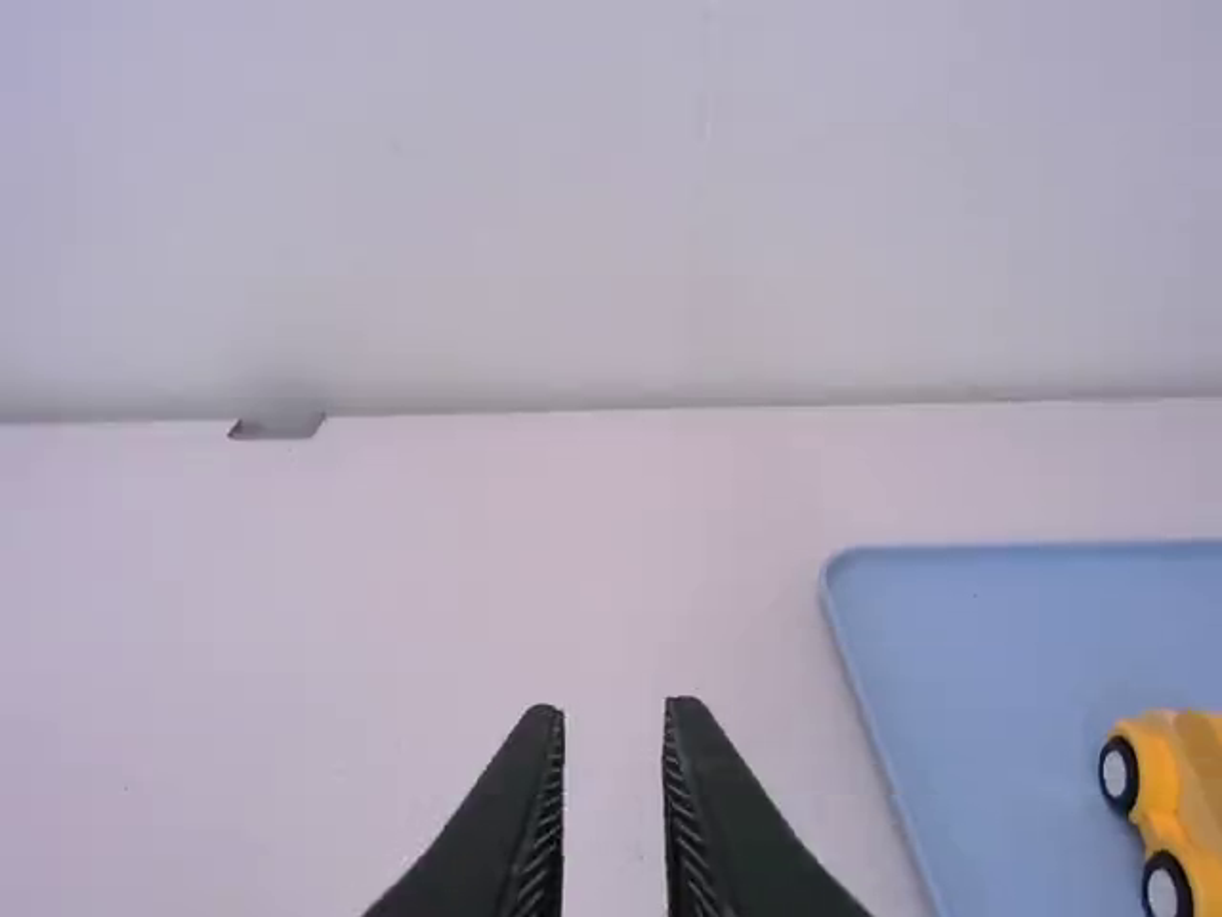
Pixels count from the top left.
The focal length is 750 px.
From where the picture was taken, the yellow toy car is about 275 millimetres away.
